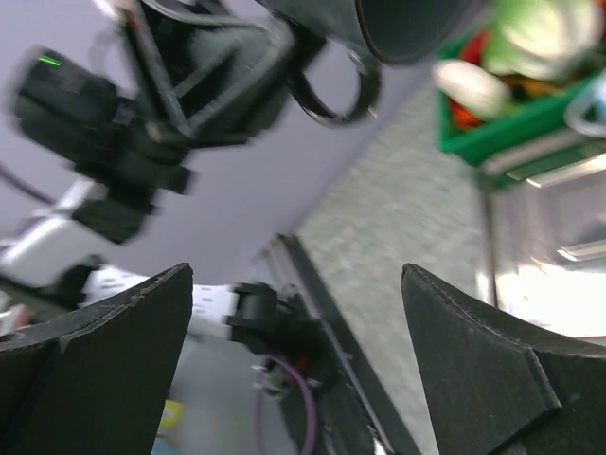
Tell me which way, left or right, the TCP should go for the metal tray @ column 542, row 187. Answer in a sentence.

Horizontally, the metal tray @ column 542, row 187 is offset from the gripper to the right.

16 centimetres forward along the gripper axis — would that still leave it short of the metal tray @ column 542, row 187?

yep

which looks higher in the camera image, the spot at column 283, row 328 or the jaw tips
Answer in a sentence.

In the camera image, the jaw tips appear higher than the spot at column 283, row 328.

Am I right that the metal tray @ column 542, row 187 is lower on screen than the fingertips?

Nope.

